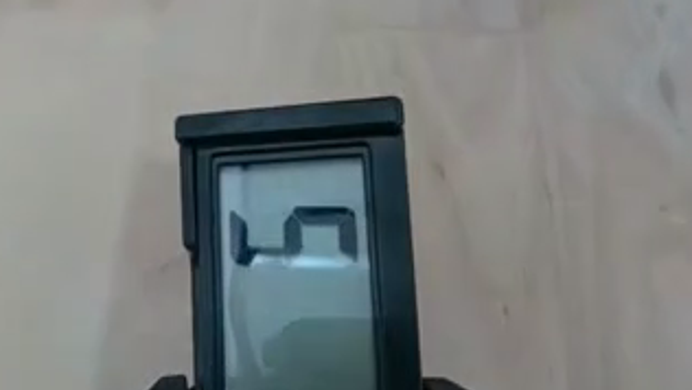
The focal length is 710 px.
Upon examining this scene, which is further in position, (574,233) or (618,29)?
(618,29)

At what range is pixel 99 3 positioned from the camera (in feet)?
0.66

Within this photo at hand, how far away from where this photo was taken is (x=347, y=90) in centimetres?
18.6

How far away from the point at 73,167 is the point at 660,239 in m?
0.14

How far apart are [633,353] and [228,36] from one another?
12.6cm

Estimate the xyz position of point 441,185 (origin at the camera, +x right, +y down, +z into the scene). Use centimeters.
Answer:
(2.1, -0.2, 17.1)

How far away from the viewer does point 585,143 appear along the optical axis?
0.595 feet

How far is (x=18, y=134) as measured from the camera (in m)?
0.17

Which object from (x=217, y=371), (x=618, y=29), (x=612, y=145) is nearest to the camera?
(x=217, y=371)

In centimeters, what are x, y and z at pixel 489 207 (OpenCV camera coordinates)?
(3.2, 0.3, 16.9)

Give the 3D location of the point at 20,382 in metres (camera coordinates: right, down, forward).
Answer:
(-0.067, 0.038, 0.135)

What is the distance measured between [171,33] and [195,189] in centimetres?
10.2

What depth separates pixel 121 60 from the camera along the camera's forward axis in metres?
0.19

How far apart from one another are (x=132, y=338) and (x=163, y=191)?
0.125 feet

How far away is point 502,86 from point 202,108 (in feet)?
0.25

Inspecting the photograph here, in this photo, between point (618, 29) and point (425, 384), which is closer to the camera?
point (425, 384)

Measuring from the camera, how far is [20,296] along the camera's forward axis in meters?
0.15

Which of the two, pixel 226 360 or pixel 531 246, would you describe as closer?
pixel 226 360

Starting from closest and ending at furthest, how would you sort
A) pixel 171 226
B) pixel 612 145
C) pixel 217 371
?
1. pixel 217 371
2. pixel 171 226
3. pixel 612 145

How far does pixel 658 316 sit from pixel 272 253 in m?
0.09

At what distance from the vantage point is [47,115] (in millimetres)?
176

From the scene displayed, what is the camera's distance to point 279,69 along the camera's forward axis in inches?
7.47

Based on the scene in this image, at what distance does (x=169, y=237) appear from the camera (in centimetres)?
15.8
